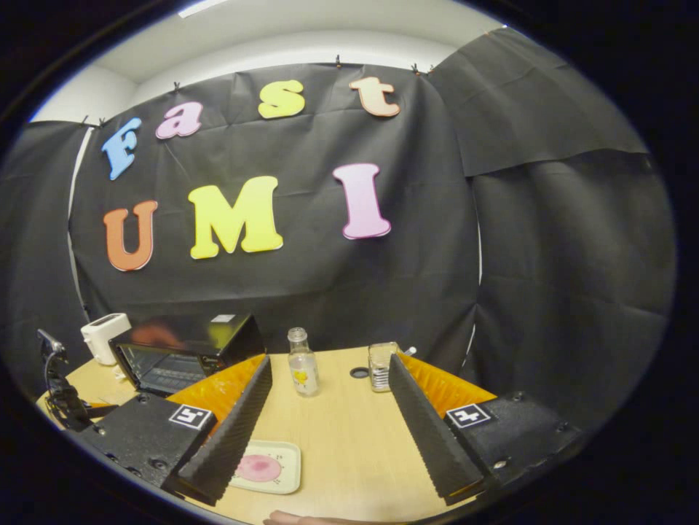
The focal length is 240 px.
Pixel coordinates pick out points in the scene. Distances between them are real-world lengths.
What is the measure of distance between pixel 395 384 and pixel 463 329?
37.17 inches

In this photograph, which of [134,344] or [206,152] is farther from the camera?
[206,152]

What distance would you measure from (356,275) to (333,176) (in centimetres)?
41.6

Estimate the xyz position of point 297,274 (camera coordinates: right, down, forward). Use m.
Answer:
(-0.177, 0.046, 0.788)

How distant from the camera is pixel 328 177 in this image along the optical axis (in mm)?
802

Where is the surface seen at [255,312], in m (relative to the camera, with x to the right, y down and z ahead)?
(-0.325, 0.199, 0.761)

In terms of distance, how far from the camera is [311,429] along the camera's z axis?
1.114ft

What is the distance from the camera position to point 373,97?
78.7 cm

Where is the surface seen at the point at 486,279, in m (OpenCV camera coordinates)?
(0.555, 0.073, 0.826)

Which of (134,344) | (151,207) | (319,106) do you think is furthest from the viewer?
(319,106)

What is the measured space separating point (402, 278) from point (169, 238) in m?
0.908

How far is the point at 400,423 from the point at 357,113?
113.9 centimetres

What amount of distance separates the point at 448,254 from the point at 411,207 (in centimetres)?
24.9

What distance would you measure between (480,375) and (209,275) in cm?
121.1

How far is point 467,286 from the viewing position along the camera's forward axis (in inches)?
35.02

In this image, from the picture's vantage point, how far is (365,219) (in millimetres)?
813

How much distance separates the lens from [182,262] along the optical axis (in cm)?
71.6

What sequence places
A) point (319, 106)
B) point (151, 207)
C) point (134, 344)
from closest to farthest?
point (134, 344)
point (151, 207)
point (319, 106)

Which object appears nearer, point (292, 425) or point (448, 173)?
point (292, 425)

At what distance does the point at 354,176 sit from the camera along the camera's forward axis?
2.631 ft

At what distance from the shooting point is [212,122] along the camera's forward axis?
68.6 centimetres

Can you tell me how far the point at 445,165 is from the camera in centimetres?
84.1
